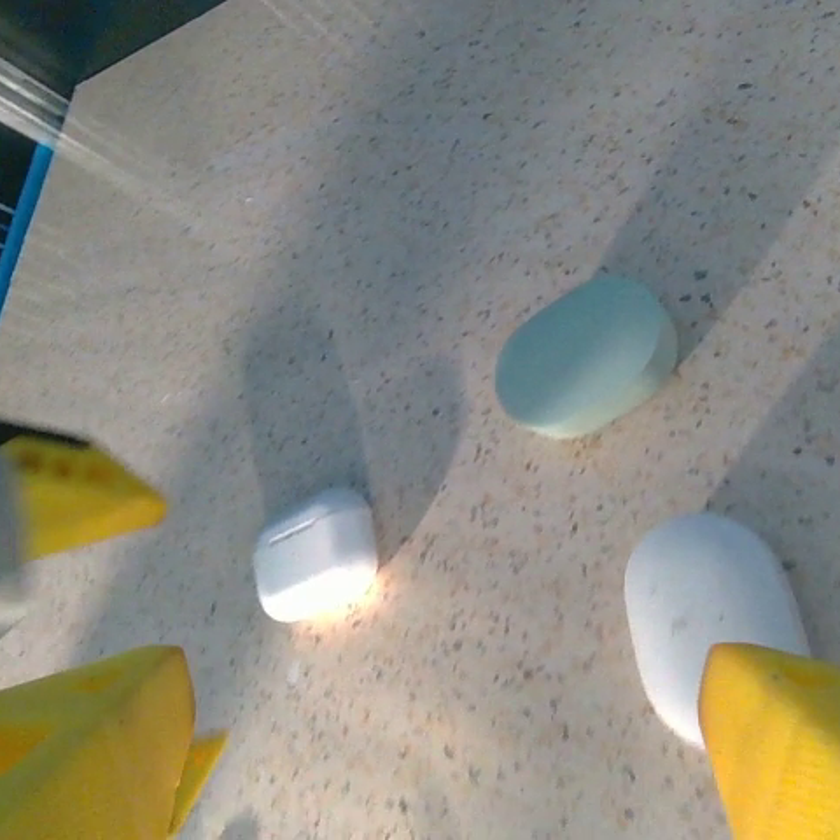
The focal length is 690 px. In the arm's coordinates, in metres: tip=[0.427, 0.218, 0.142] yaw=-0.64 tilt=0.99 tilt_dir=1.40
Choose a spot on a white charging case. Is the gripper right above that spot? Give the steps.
White charging case: pixel (317, 555)
Where the gripper would land: (679, 687)
Offset right in the picture: about -0.133 m
Offset up in the picture: about 0.049 m
Picture right, in the arm's axes = (cos(yaw), sin(yaw)) = (cos(-0.64), sin(-0.64)) = (0.802, -0.597)
Picture up, in the arm's axes = (-sin(yaw), cos(yaw)) = (0.597, 0.802)
Move = offset right * picture right + offset up * picture up = -0.133 * (0.802, -0.597) + 0.049 * (0.597, 0.802) = (-0.077, 0.119) m
Goal = tip + move = (0.427, 0.218) + (-0.077, 0.119) = (0.350, 0.337) m
Length of the move = sqrt((-0.077)^2 + 0.119^2) = 0.142 m
Lined up (within 0.02 m)? 0.142 >= 0.02, so no
